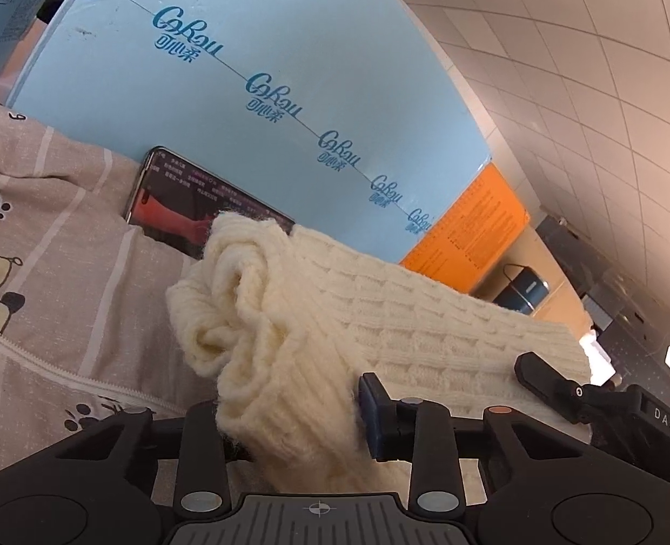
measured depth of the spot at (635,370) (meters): 5.668
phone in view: Yep.
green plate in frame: Nope.
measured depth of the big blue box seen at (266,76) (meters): 0.274
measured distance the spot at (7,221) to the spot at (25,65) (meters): 0.110
